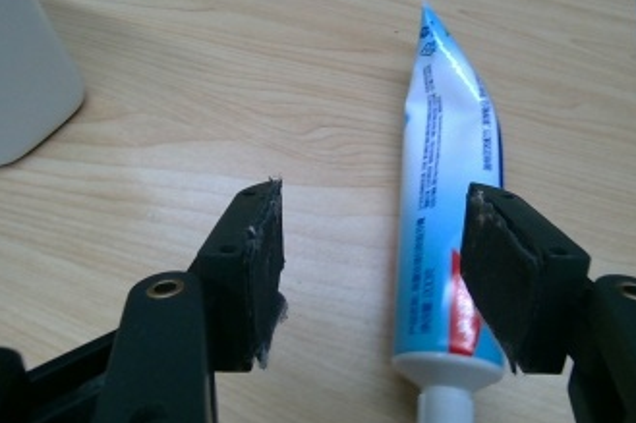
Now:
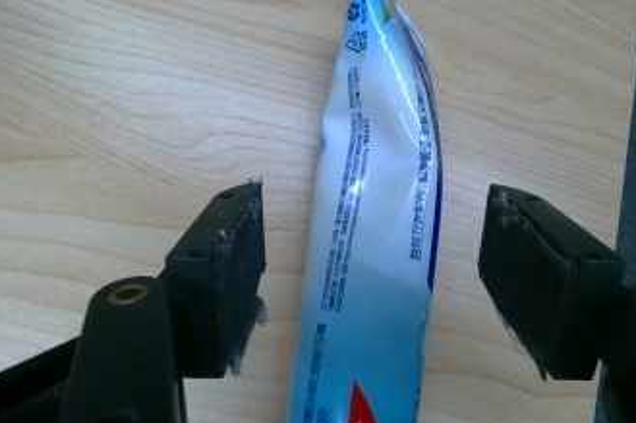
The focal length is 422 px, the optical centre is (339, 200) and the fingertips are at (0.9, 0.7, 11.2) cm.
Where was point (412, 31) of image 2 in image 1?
[464, 52]
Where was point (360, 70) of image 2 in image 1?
[432, 65]
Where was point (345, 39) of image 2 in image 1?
[418, 50]
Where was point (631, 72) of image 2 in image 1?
out of view
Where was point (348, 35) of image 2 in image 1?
[421, 47]
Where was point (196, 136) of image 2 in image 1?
[309, 127]
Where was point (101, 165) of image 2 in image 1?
[242, 144]
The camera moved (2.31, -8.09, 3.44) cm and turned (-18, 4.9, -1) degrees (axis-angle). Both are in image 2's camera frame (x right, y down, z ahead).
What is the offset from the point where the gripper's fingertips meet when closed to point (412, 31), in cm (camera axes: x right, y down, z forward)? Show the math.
Same point in image 1: (464, 52)
Lens distortion: small
Without the rotation = (464, 52) rotated by (18, -4.9, 1) degrees = (448, -113)
Parallax in y = -113 - 31 = -144 px
Pixels from centre = -113 - 200 = -313 px
Depth = (focal length · move down - pixels from centre · move ahead) / parallax = (422 · (-8.09) - (-313) · 3.44) / (-144) = (-3413.98 - (-1076.72)) / (-144) = -2337.26 / (-144) = 16.2 cm
Right of the camera = (x - centre x) · depth / focal length = (412 - 339) · 16.2 / 422 = 2.8 cm
Down from the camera = (y - centre y) · depth / focal length = (31 - 200) · 16.2 / 422 = -6.5 cm
From the fingertips = (right, down, depth) - fingertips = (2.8, -6.5, 16.2) - (0.9, 0.7, 11.2) = (1.9, -7.2, 5.0) cm
Between the fingers? no
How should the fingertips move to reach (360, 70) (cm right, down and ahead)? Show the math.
Same point in image 1: (432, 65)
Lens distortion: small
Without the rotation = (432, 65) rotated by (18, -4.9, 1) degrees = (411, -98)
Parallax in y = -98 - 70 = -168 px
Pixels from centre = -98 - 200 = -298 px
Depth = (focal length · move down - pixels from centre · move ahead) / parallax = (422 · (-8.09) - (-298) · 3.44) / (-168) = (-3413.98 - (-1025.12)) / (-168) = -2388.86 / (-168) = 14.2 cm
Right of the camera = (x - centre x) · depth / focal length = (360 - 339) · 14.2 / 422 = 0.7 cm
Down from the camera = (y - centre y) · depth / focal length = (70 - 200) · 14.2 / 422 = -4.4 cm
From the fingertips = (right, down, depth) - fingertips = (0.7, -4.4, 14.2) - (0.9, 0.7, 11.2) = (-0.2, -5.1, 3.0) cm
Between the fingers? no
